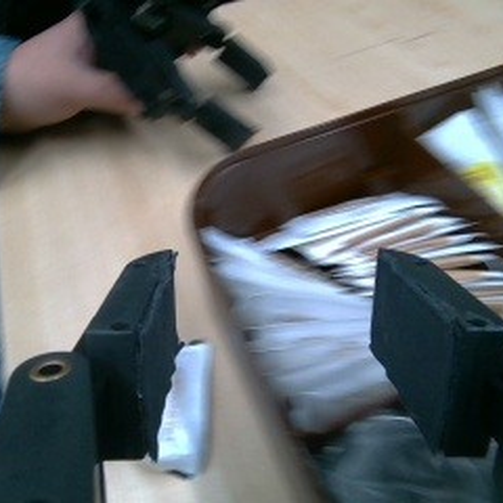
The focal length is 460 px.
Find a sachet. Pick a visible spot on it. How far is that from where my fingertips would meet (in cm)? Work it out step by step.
Where the fingertips would meet: pixel (272, 278), depth ~ 11.2 cm
Sachet: pixel (187, 409), depth ~ 19.9 cm
Forward = object depth - fingertip depth = 19.9 - 11.2 = 8.7 cm
Right of the fingertips ~ -3.0 cm
Down from the fingertips ~ 6.3 cm
Straight-line distance = sqrt(forward**2 + right**2 + down**2) = sqrt(8.7**2 + (-3.0)**2 + 6.3**2) = 11.2 cm
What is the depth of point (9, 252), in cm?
27.6
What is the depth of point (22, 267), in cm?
26.7
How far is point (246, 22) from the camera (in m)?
0.440
